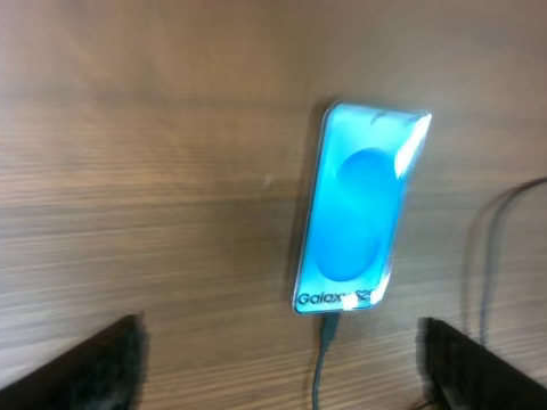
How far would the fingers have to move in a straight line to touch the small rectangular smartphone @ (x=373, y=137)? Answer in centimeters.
16.7 centimeters

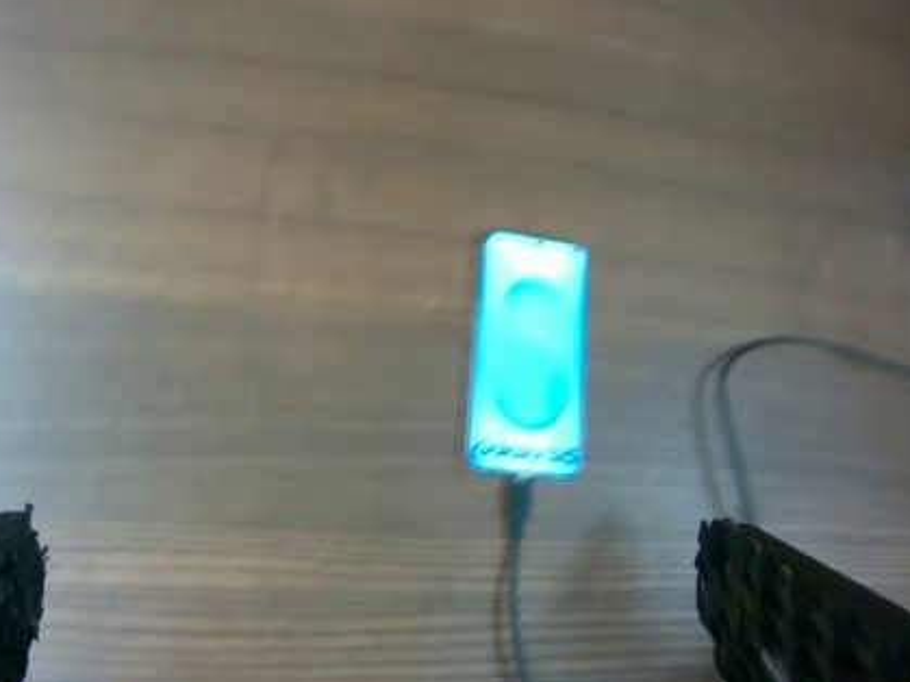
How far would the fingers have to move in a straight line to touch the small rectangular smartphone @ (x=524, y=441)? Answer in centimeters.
34.0 centimeters

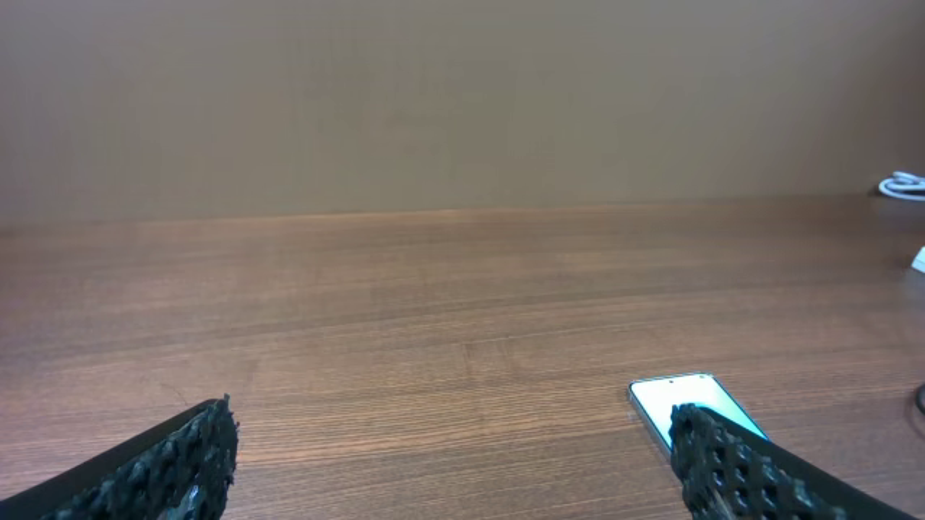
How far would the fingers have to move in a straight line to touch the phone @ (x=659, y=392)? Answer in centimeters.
29.4 centimeters

